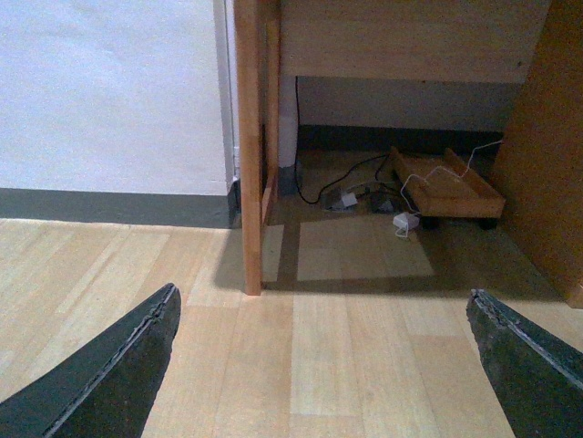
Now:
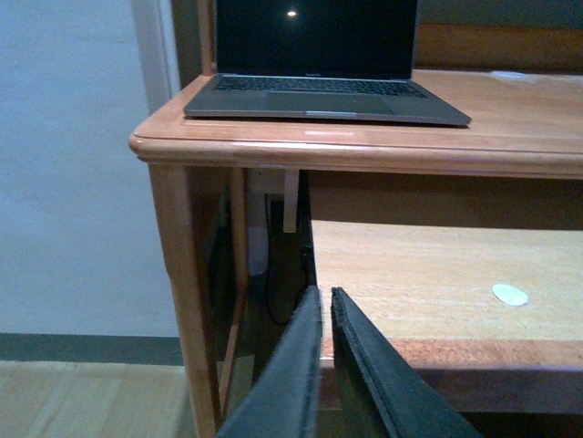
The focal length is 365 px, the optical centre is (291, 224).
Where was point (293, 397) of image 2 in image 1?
on the gripper
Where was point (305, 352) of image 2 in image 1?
on the gripper
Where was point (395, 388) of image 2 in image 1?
on the gripper
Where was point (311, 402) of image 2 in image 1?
on the gripper
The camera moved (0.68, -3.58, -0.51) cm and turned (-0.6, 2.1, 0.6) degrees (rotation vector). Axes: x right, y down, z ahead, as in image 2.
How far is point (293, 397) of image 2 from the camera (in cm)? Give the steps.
Same point in image 1: it moves with the camera, so can't triangulate
Depth by eye ≈ 6.2 cm
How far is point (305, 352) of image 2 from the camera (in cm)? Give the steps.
Same point in image 1: it moves with the camera, so can't triangulate
Depth by eye ≈ 7.3 cm
